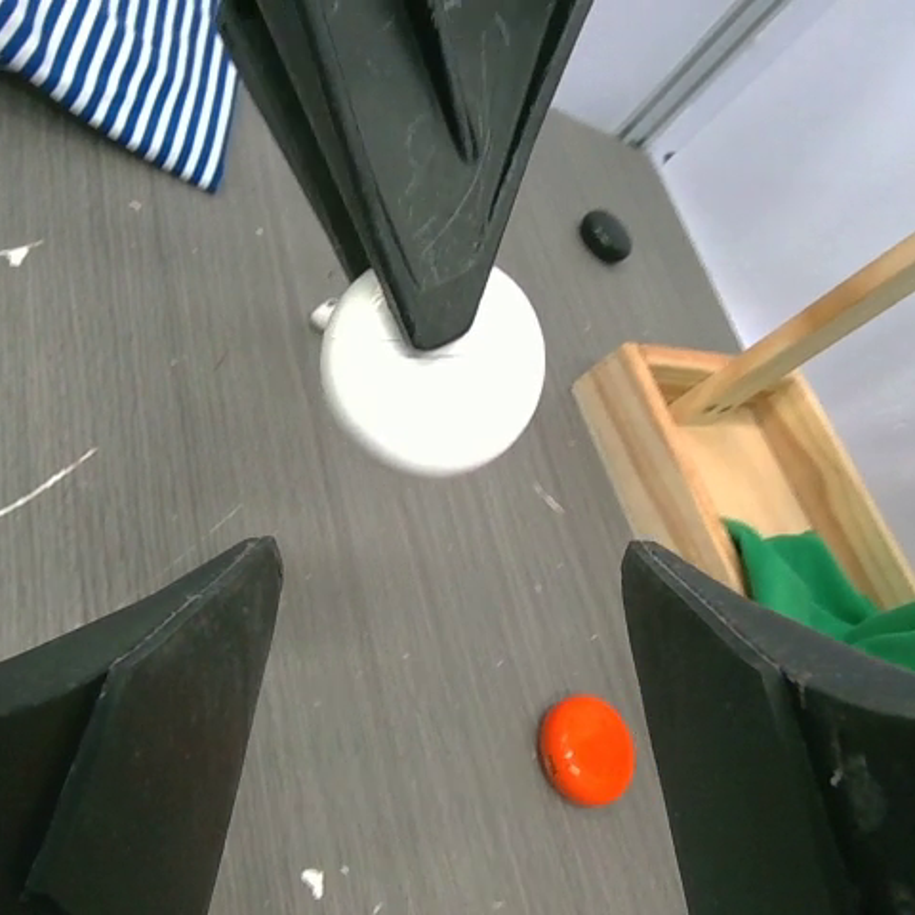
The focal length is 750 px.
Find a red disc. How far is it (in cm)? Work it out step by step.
Pixel: (586, 742)
Edges: (587, 696), (587, 805)
Size in pixels = 805 - 696 = 109 px
True size ≈ 4.8 cm
Distance = focal length × true size / size in pixels = 750 × 4.8 / 109 = 33.0 cm
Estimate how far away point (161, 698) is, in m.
0.094
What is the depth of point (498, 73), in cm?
13.3
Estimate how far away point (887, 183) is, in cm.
64.6
